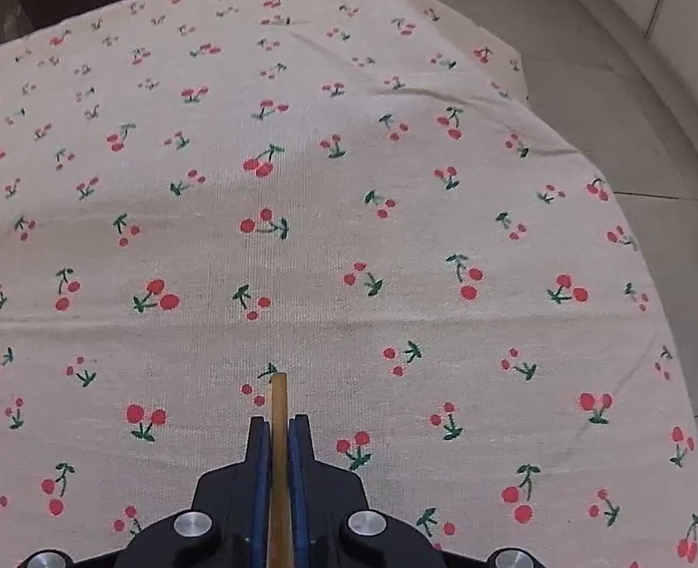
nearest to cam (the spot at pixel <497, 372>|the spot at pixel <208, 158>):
the spot at pixel <497, 372>
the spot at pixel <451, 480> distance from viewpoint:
130 millimeters
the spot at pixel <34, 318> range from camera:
152 millimeters
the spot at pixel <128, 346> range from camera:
148 millimeters
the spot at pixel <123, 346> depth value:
148 millimeters
